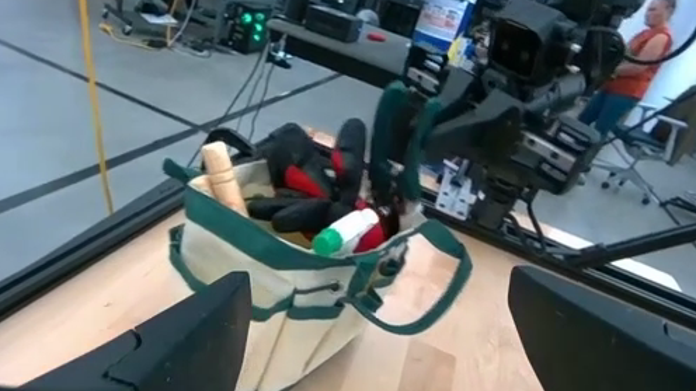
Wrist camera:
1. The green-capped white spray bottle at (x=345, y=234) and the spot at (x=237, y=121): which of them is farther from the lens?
spot at (x=237, y=121)
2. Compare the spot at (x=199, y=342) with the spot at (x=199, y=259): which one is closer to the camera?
spot at (x=199, y=342)
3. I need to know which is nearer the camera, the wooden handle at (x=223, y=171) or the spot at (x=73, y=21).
wooden handle at (x=223, y=171)
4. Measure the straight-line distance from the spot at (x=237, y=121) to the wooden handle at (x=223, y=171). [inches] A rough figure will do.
114
